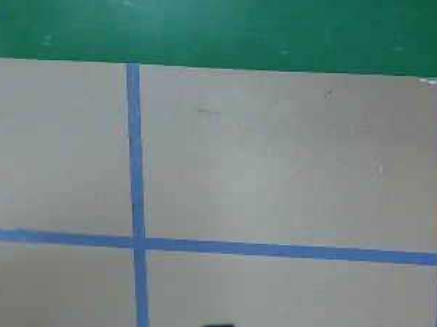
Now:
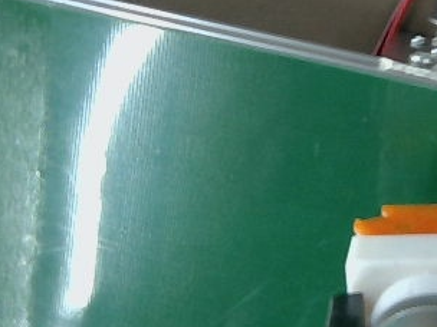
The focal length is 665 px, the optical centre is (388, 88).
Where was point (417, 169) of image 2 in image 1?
out of view
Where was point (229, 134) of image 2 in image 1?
out of view
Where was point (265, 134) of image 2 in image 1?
out of view
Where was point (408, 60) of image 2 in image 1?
out of view
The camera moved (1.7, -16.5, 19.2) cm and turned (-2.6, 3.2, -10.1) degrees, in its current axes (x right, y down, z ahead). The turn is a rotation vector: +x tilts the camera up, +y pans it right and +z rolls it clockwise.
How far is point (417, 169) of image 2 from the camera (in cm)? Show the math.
Same point in image 1: out of view, so can't triangulate
Estimated depth ≈ 20.2 cm
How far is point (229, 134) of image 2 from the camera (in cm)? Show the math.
Same point in image 1: out of view, so can't triangulate
Estimated depth ≈ 20.2 cm
